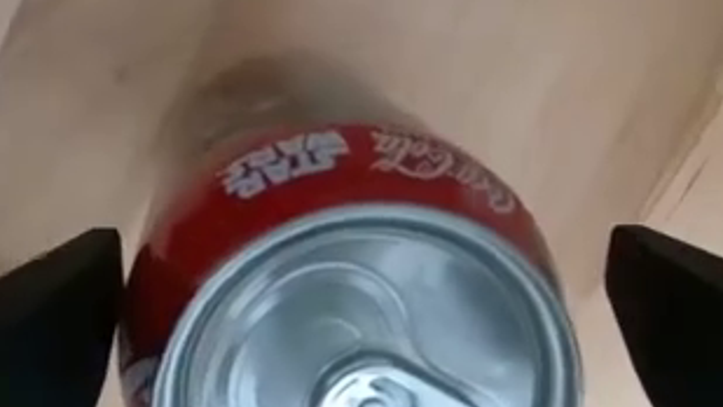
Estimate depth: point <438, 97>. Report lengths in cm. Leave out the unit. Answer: 21.2
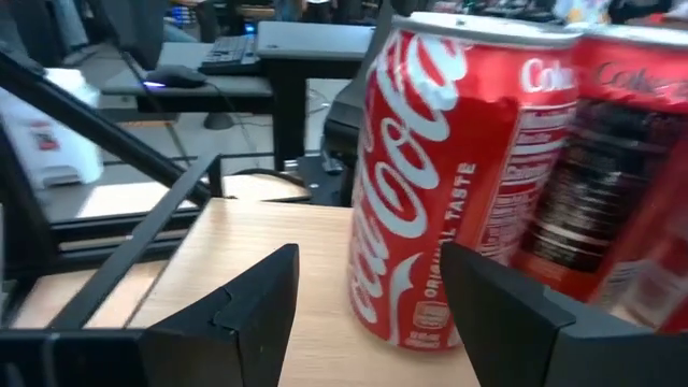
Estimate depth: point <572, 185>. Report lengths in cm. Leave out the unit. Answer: 12.1
